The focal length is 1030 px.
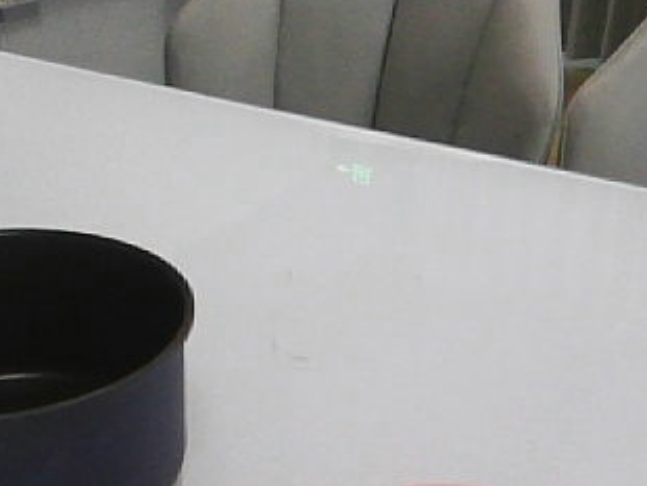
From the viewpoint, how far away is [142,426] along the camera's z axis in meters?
0.429

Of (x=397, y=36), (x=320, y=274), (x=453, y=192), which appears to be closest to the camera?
(x=320, y=274)

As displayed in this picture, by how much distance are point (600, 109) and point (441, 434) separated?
63.0cm

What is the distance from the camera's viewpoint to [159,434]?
445 millimetres

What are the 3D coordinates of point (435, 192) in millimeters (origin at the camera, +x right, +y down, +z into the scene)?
(91, -41, 834)

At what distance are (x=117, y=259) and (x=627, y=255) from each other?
15.33 inches

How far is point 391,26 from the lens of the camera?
126.7 centimetres

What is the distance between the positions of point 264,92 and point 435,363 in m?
0.756

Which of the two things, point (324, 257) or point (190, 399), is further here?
point (324, 257)

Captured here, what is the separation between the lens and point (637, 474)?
506mm

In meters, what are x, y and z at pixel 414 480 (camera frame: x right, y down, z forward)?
(0.044, 0.116, 0.494)

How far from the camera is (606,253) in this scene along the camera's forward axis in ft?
2.441

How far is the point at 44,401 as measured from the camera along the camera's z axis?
21.05 inches

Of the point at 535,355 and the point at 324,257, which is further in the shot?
the point at 324,257

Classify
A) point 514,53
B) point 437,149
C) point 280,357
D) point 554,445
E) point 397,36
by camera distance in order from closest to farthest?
point 554,445 < point 280,357 < point 437,149 < point 514,53 < point 397,36

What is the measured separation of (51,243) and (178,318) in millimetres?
97

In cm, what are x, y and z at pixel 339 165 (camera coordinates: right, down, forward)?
(1.4, -6.6, 88.3)

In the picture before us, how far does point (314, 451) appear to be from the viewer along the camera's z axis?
1.673 ft

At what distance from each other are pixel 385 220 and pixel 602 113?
393 mm

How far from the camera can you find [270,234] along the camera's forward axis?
0.749 metres

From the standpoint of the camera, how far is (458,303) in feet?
2.178

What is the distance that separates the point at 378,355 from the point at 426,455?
9.8cm
